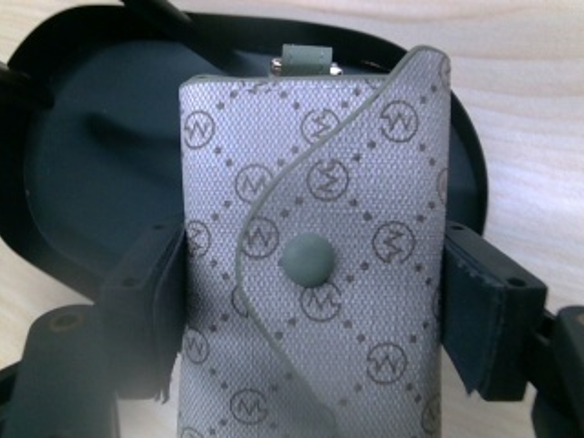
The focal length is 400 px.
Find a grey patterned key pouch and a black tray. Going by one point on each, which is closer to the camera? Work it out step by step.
Grey patterned key pouch: at (320, 265), depth ~ 7.8 cm
Black tray: at (77, 183), depth ~ 25.6 cm
Compare the depths: 7.8 < 25.6
Closer: grey patterned key pouch
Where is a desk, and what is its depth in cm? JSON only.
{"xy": [559, 110], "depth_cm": 14.8}
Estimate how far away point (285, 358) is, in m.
0.082
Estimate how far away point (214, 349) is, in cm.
8.4
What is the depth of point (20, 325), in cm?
26.8
